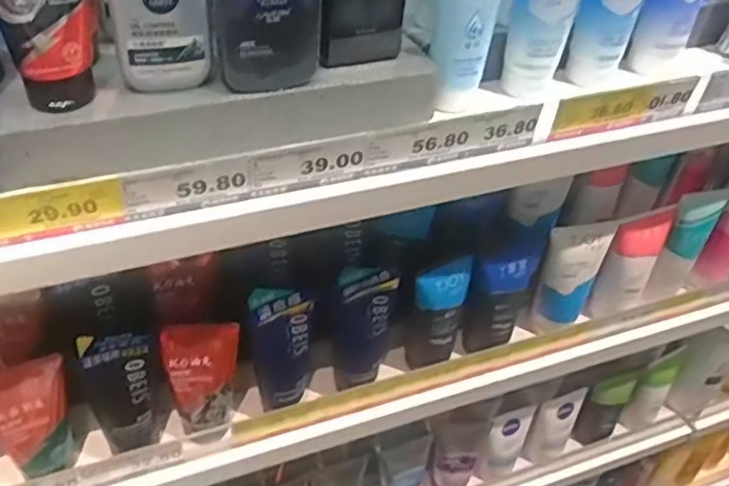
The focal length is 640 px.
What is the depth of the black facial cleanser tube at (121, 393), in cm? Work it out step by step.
Endpoints: (108, 335), (140, 448)
Actual span ≈ 10.3 cm
Span in pixels = sqrt((140 - 108)^2 + (448 - 335)^2) = 117 px
Distance = focal length * actual span / span in pixels = 640 * 10.3 / 117 = 56.3 cm
